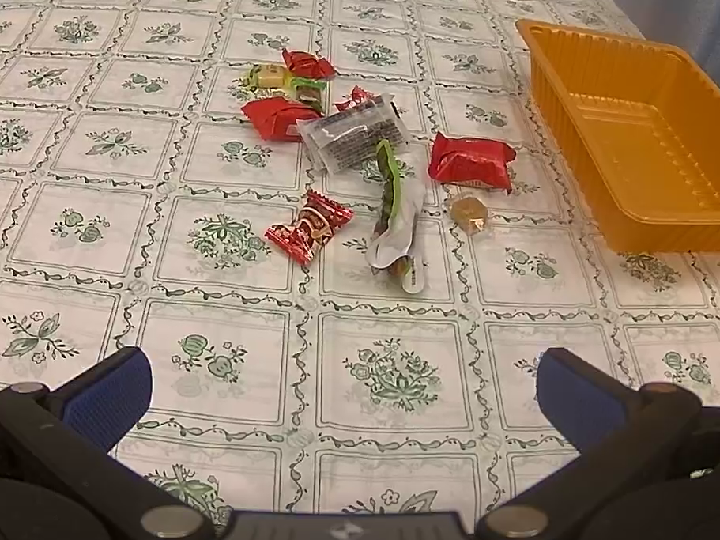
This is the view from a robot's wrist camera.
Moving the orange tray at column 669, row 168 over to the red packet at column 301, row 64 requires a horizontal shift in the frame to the left.
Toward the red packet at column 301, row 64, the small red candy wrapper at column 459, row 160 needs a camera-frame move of 12.2 cm to the left, 9.2 cm up and 8.7 cm forward.
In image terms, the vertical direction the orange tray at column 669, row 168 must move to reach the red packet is up.
